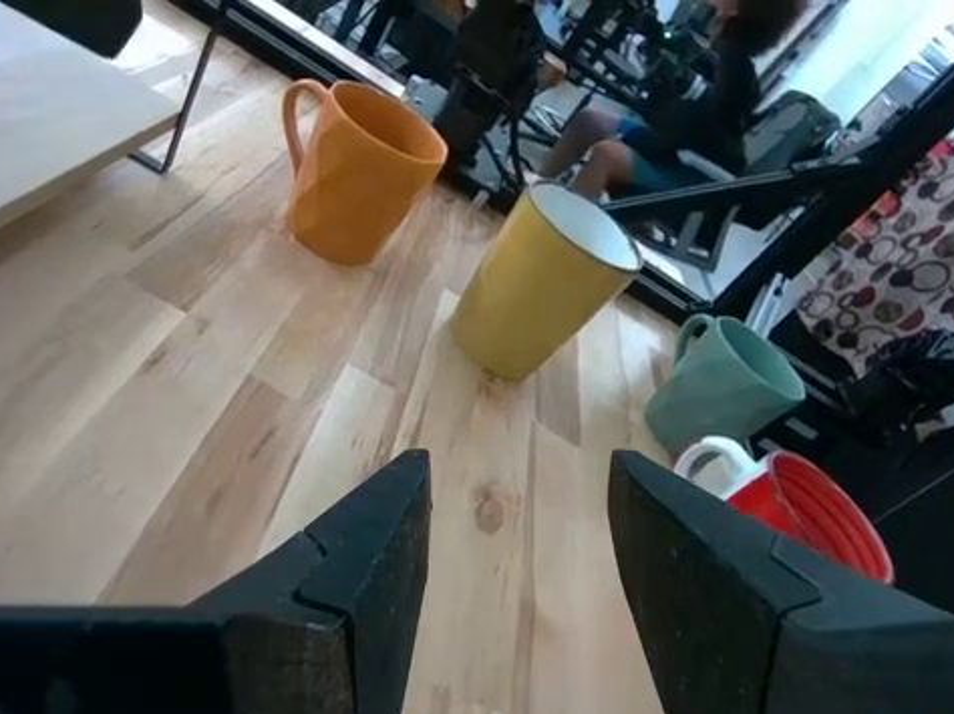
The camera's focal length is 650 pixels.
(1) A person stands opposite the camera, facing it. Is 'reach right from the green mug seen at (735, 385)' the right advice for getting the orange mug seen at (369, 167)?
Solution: Yes.
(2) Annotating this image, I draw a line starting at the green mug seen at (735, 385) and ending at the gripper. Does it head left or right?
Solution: Left.
